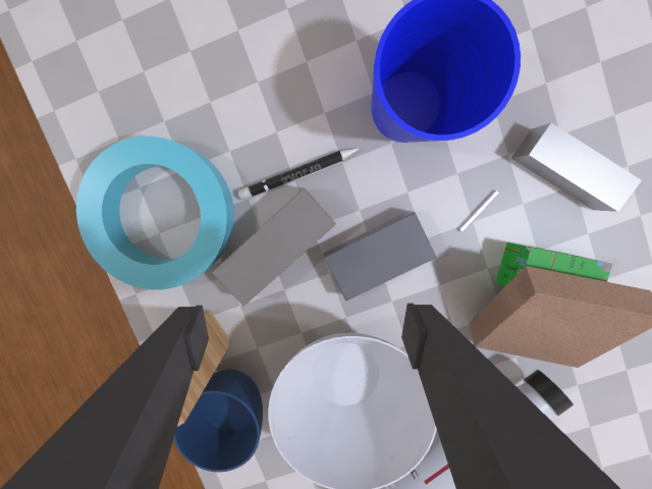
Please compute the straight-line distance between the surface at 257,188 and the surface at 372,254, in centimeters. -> 10.2 cm.
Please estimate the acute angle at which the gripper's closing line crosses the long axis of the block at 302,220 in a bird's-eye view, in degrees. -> 42 degrees.
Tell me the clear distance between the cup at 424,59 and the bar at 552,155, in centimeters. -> 6.0 cm.
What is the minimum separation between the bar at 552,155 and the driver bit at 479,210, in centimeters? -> 2.6 cm.
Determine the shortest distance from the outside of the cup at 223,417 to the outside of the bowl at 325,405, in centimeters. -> 1.5 cm.
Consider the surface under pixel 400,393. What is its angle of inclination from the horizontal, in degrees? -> 59 degrees.
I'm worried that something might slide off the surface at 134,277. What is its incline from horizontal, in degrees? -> 0 degrees.
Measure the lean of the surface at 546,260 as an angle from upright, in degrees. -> 90 degrees.
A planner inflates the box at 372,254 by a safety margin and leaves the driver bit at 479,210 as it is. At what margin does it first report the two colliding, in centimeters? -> 2.9 cm.
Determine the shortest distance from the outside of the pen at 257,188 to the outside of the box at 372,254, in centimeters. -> 5.8 cm.
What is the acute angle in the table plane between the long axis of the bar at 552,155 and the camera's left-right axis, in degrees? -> 32 degrees.
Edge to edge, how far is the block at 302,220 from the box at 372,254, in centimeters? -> 1.3 cm.
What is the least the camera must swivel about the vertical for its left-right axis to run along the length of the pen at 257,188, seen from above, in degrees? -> 20 degrees.
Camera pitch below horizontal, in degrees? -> 82 degrees.
